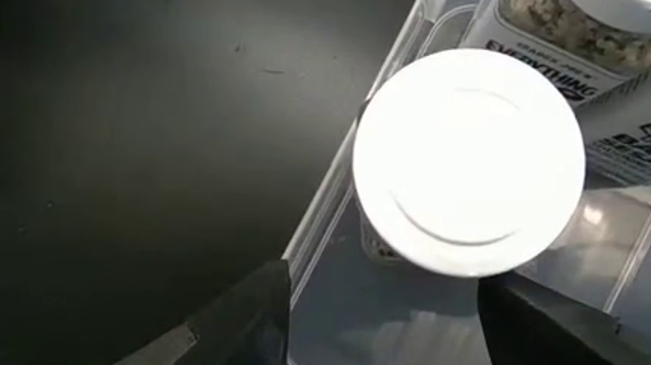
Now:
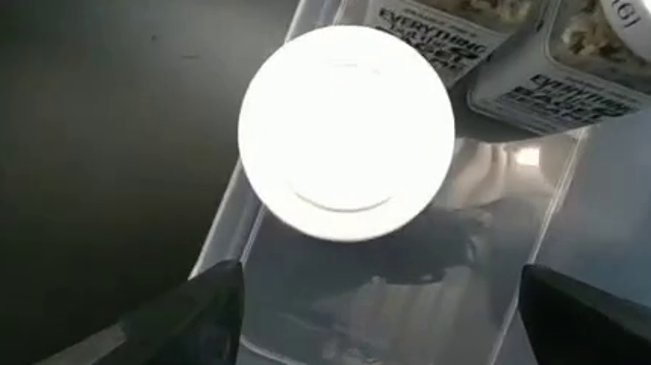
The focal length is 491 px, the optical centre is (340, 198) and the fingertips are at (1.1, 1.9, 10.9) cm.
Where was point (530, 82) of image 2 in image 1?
[638, 130]
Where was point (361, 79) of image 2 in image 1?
[492, 108]
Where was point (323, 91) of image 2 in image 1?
[449, 116]
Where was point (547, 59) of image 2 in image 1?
out of view
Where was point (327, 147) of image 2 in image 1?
[447, 173]
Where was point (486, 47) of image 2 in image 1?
[597, 90]
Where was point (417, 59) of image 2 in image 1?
[554, 94]
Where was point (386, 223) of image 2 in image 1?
[502, 262]
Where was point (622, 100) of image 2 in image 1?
out of view
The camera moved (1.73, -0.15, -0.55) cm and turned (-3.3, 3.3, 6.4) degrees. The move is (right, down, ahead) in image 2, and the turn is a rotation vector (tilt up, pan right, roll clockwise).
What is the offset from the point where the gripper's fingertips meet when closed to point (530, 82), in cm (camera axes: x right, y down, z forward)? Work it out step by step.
In image 1: (638, 130)
Lens distortion: small
Without the rotation = (638, 130) rotated by (3.3, -3.3, -6.4) degrees = (593, 73)
Parallax in x = 593 − 530 = 63 px
Pixels from centre = 593 − 340 = 253 px
Depth = (focal length × move right − pixels from centre × move ahead) ÷ parallax = (491 × 1.73 − 253 × (-0.55)) ÷ 63 = (849.43 − (-139.15)) ÷ 63 = 988.58 ÷ 63 = 15.7 cm
Right of the camera = (x − centre x) × depth ÷ focal length = (530 − 340) × 15.7 ÷ 491 = 6.1 cm
Down from the camera = (y − centre y) × depth ÷ focal length = (82 − 198) × 15.7 ÷ 491 = -3.7 cm
From the fingertips = (right, down, depth) − fingertips = (6.1, -3.7, 15.7) − (1.1, 1.9, 10.9) = (5.0, -5.6, 4.8) cm
If I closed now, would that point be between the fingertips? no
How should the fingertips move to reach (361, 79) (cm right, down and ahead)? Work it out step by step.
In image 1: (492, 108)
Lens distortion: small
Without the rotation = (492, 108) rotated by (3.3, -3.3, -6.4) degrees = (451, 65)
Parallax in x = 451 − 361 = 90 px
Pixels from centre = 451 − 340 = 111 px
Depth = (focal length × move right − pixels from centre × move ahead) ÷ parallax = (491 × 1.73 − 111 × (-0.55)) ÷ 90 = (849.43 − (-61.05)) ÷ 90 = 910.48 ÷ 90 = 10.1 cm
Right of the camera = (x − centre x) × depth ÷ focal length = (361 − 340) × 10.1 ÷ 491 = 0.4 cm
Down from the camera = (y − centre y) × depth ÷ focal length = (79 − 198) × 10.1 ÷ 491 = -2.4 cm
From the fingertips = (right, down, depth) − fingertips = (0.4, -2.4, 10.1) − (1.1, 1.9, 10.9) = (-0.7, -4.3, -0.8) cm
If I closed now, would that point be between the fingertips? no
